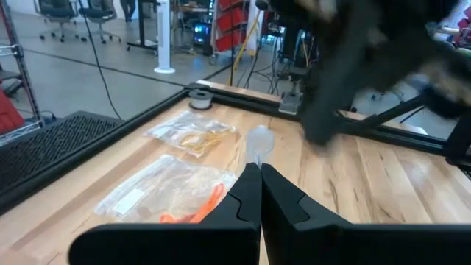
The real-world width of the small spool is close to 5.3 cm.
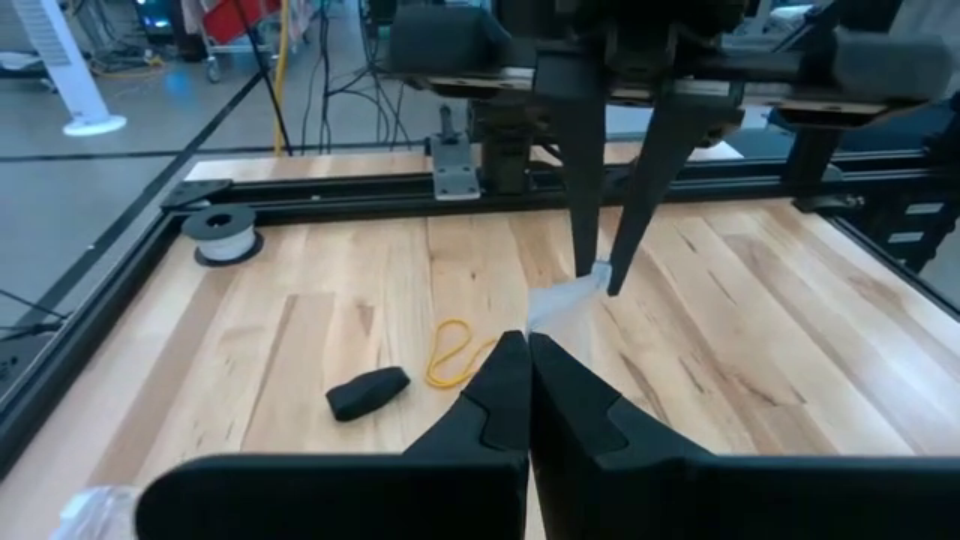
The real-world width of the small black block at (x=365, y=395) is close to 2.6 cm.
